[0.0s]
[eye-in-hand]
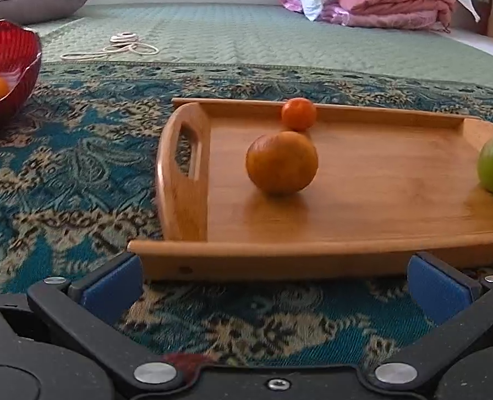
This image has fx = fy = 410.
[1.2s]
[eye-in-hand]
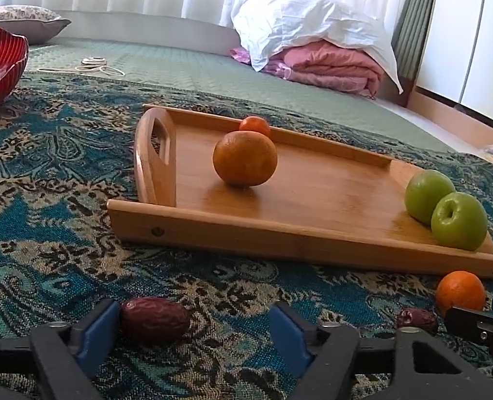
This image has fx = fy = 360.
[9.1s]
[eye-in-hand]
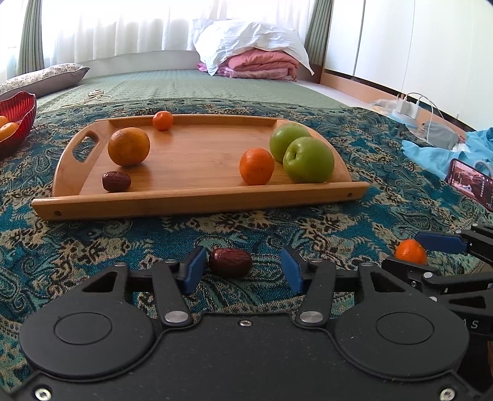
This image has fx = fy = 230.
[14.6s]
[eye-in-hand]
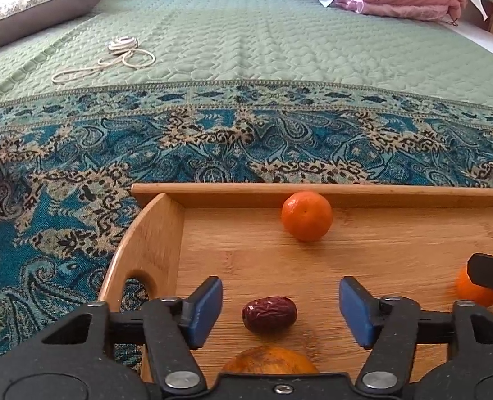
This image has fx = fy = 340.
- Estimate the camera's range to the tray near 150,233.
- 0.218 m
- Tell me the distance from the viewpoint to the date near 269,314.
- 0.180 m
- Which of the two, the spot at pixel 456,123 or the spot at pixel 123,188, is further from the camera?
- The spot at pixel 456,123
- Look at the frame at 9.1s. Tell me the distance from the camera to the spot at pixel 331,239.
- 0.206 m
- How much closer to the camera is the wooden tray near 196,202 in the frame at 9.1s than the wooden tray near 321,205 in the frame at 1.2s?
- 0.118 m
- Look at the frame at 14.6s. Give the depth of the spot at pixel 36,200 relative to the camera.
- 0.272 m
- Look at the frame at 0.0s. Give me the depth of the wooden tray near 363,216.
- 0.292 m
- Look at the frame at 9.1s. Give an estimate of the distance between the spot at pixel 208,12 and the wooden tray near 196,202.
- 1.673 m
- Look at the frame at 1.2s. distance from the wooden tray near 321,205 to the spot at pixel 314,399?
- 0.263 m
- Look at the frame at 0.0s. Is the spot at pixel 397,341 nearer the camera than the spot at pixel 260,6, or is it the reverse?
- The spot at pixel 397,341
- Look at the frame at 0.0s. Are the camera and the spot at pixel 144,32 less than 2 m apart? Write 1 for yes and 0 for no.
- 1
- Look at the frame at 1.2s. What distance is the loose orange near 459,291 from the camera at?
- 0.214 m
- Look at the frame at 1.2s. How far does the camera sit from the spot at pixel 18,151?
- 0.276 m
